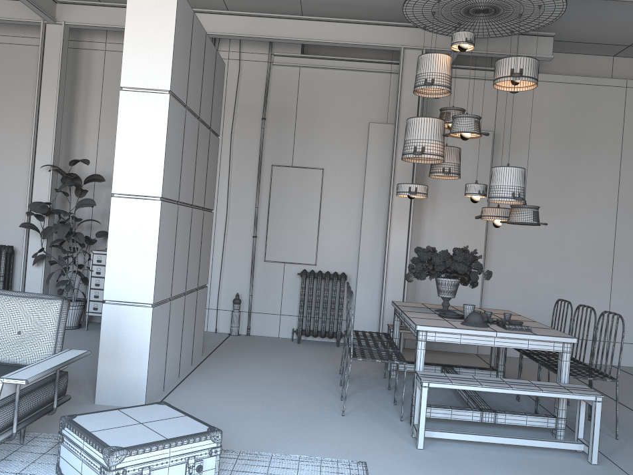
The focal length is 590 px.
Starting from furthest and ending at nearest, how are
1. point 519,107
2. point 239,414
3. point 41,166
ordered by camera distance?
point 519,107 → point 41,166 → point 239,414

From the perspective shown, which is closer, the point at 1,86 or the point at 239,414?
the point at 239,414

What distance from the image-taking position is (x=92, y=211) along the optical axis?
8190 millimetres

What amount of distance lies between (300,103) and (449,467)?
555 centimetres

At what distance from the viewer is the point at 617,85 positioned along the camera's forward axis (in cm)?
803

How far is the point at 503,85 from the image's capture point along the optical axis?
5.80 m

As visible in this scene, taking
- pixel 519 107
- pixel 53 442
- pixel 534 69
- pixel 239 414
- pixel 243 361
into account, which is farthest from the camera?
pixel 519 107

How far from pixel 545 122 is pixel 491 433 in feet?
16.3

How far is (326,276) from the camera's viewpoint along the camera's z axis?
307 inches

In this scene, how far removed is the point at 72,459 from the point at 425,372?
8.00ft

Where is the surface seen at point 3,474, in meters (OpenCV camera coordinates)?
(-1.68, 1.27, 3.17)

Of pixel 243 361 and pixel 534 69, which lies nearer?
pixel 534 69

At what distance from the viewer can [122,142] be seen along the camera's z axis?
14.9ft

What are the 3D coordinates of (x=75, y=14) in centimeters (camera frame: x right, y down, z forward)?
(-308, -286, 756)

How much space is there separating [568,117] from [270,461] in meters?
6.49

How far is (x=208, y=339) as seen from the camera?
7.55 m

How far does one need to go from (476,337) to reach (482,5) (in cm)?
307

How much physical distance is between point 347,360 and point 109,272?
2.13 meters

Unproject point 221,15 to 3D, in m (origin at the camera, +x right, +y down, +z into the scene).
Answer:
(-1.21, -2.82, 7.51)

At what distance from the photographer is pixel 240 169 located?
8.15m

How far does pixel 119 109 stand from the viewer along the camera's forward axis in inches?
178

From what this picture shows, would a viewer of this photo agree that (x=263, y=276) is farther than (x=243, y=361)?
Yes

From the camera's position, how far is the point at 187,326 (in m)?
5.72
